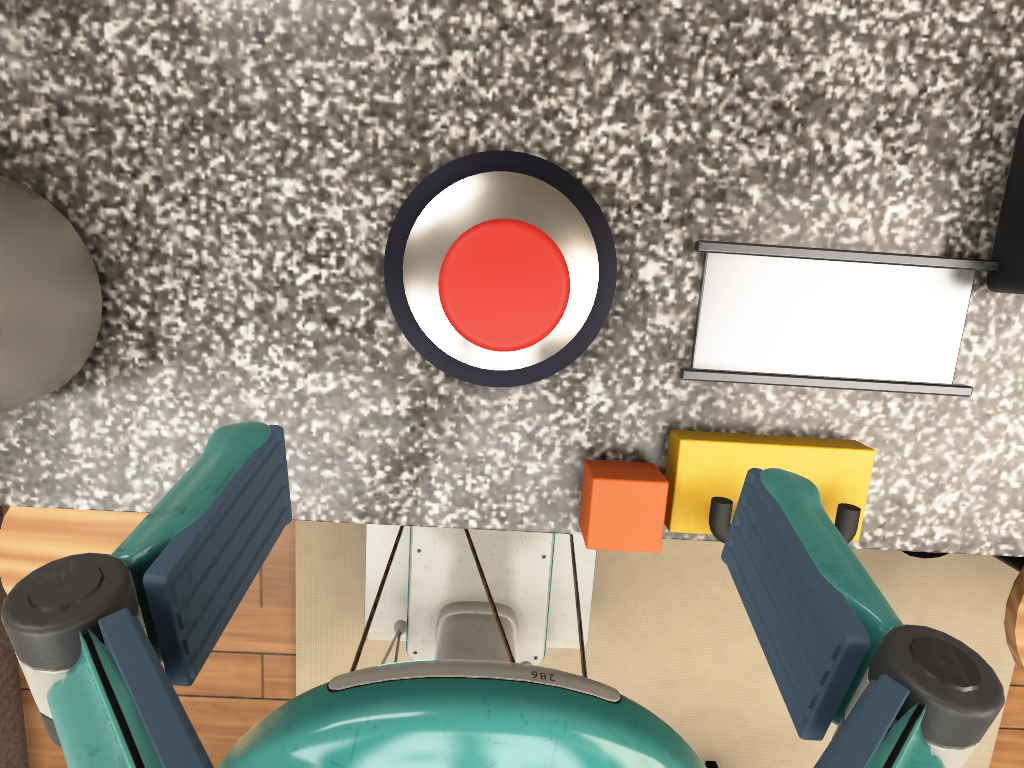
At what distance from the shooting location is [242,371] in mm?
502

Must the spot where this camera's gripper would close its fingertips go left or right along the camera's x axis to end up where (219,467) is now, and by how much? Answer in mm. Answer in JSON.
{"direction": "left", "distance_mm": 53}

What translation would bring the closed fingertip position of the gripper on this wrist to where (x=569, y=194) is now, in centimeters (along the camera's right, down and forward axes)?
(4.3, -16.5, 32.9)

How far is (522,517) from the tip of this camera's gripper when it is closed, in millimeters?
409

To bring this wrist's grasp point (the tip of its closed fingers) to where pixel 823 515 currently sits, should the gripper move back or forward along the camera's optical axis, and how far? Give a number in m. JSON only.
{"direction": "back", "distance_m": 0.018}

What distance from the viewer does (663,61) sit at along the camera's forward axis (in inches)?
18.24

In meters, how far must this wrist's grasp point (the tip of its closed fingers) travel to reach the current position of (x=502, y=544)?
1.175

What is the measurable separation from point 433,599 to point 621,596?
509 millimetres

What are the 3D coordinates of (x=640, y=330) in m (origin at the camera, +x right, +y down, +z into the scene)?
(0.105, -0.044, 0.503)

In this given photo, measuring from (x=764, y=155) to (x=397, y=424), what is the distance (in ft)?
1.184

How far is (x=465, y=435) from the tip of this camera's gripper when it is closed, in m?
0.385

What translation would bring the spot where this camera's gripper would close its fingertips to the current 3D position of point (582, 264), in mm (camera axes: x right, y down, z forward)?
(51, -110, 315)

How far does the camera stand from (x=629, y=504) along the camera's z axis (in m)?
0.481

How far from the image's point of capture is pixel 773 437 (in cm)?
51.4

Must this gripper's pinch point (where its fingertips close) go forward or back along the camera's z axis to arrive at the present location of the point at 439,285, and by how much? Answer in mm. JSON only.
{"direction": "forward", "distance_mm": 106}

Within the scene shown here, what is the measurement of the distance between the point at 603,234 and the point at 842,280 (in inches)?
7.78

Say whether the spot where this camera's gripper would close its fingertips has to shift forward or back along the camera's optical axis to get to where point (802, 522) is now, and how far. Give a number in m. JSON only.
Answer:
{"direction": "back", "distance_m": 0.022}

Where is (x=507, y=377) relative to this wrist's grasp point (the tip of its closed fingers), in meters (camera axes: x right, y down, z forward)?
(-0.004, -0.028, 0.357)

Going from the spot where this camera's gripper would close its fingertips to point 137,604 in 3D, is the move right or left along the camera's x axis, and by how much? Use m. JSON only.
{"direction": "left", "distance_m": 0.055}

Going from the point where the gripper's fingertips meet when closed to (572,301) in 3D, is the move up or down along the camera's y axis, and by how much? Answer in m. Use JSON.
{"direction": "up", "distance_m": 0.084}
